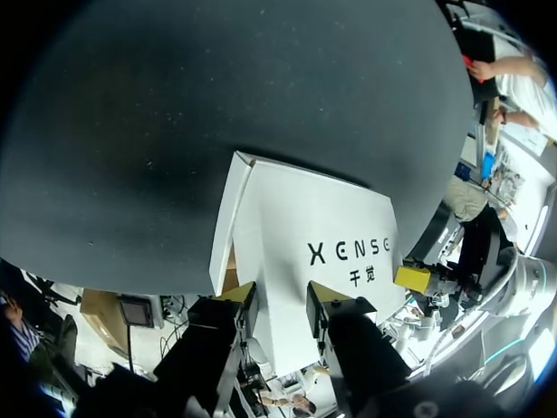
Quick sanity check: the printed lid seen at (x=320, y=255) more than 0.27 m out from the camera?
No
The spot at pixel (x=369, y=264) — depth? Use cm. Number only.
17.1
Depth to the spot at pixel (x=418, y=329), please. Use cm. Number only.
85.3
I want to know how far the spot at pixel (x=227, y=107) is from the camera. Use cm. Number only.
13.2
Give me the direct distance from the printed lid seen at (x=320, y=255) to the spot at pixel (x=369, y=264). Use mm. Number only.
72
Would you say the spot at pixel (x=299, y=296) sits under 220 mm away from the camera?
Yes
